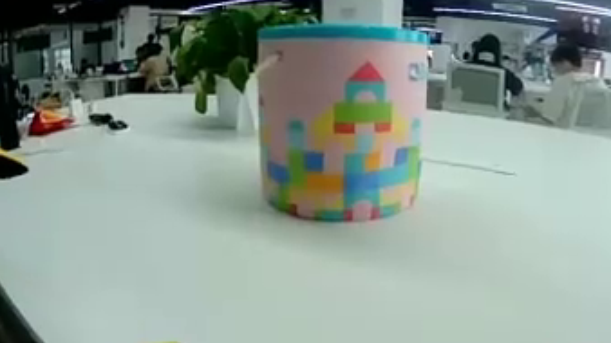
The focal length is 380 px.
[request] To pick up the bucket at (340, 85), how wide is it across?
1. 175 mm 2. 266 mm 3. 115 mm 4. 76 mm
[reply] 1
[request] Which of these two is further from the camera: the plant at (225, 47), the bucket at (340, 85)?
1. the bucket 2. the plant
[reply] 2
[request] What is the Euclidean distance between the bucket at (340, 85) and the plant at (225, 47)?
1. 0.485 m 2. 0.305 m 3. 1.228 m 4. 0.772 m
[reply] 1
